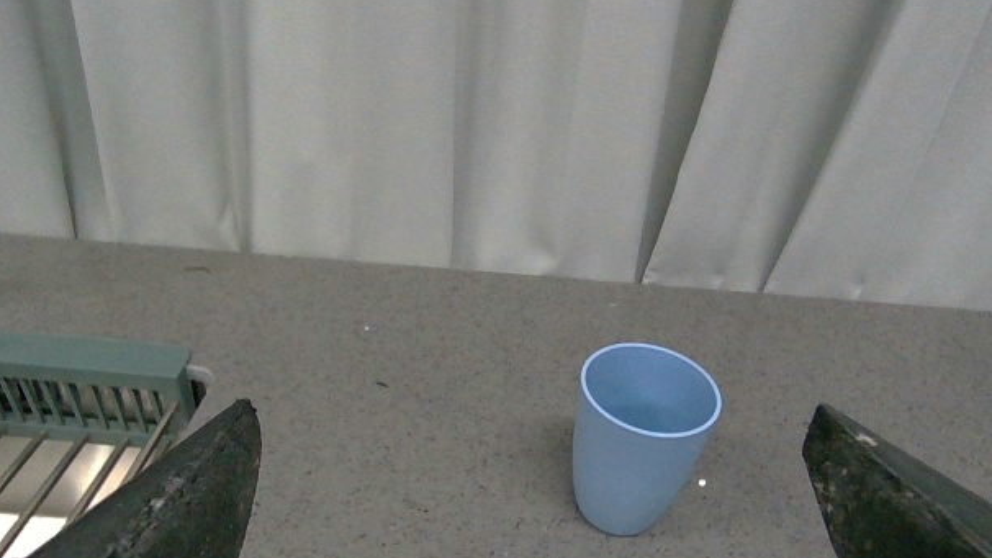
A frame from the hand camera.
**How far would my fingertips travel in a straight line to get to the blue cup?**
0.259 m in a straight line.

